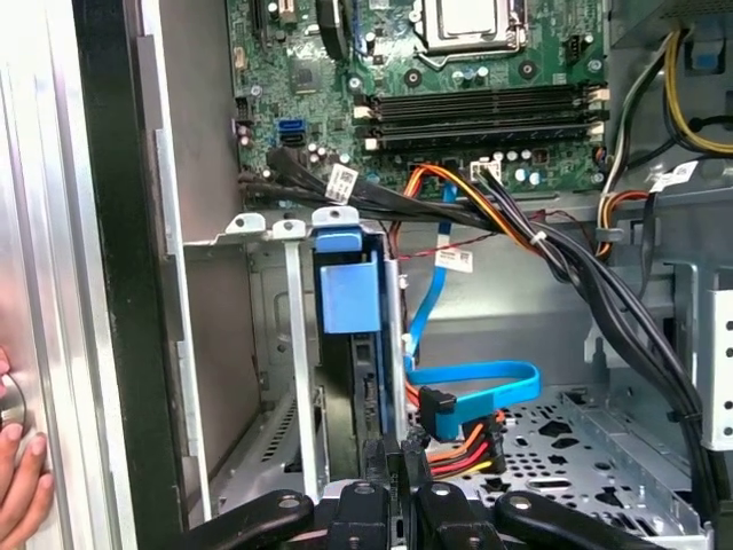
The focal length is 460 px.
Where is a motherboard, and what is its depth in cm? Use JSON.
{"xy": [378, 86], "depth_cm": 29.9}
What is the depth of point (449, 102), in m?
0.29
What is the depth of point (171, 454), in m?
0.16
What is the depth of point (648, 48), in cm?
29.9
